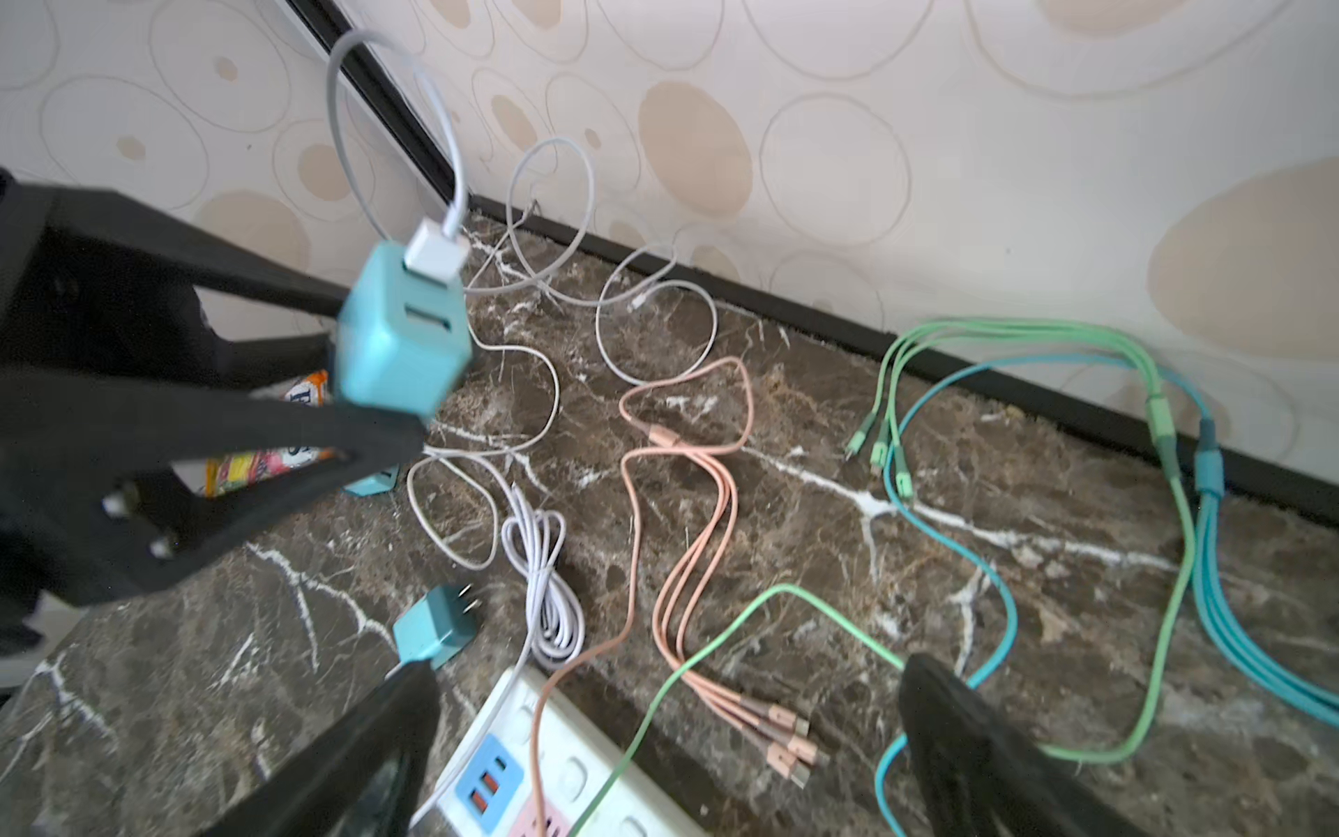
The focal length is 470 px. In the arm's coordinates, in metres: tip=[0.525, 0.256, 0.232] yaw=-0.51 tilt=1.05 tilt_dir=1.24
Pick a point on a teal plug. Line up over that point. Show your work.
Teal plug: pixel (434, 629)
Where the gripper would land: (773, 708)
Offset right in the image ≈ -0.221 m
Offset up in the image ≈ 0.046 m
Image right, in the arm's axes = (cos(yaw), sin(yaw)) = (cos(-0.51), sin(-0.51)) = (0.873, -0.488)
Image up, in the arm's axes = (-sin(yaw), cos(yaw)) = (0.488, 0.873)
Move = offset right × image right + offset up × image up = -0.221 × (0.873, -0.488) + 0.046 × (0.488, 0.873) = (-0.170, 0.148) m
Goal = tip + move = (0.525, 0.256) + (-0.170, 0.148) = (0.355, 0.404) m
Distance to move = √((-0.170)² + 0.148²) = 0.225 m
Lined up before moving (within 0.02 m)? 0.225 ≥ 0.02, so no
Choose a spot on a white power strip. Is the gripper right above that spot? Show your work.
White power strip: pixel (485, 806)
Where the gripper would land: (773, 708)
Offset right in the image ≈ -0.163 m
Offset up in the image ≈ -0.043 m
Image right, in the arm's axes = (cos(yaw), sin(yaw)) = (cos(-0.51), sin(-0.51)) = (0.873, -0.488)
Image up, in the arm's axes = (-sin(yaw), cos(yaw)) = (0.488, 0.873)
Move = offset right × image right + offset up × image up = -0.163 × (0.873, -0.488) + (-0.043) × (0.488, 0.873) = (-0.163, 0.042) m
Goal = tip + move = (0.525, 0.256) + (-0.163, 0.042) = (0.362, 0.298) m
Distance to move = √((-0.163)² + 0.042²) = 0.168 m
Lined up (within 0.02 m)? 0.168 ≥ 0.02, so no
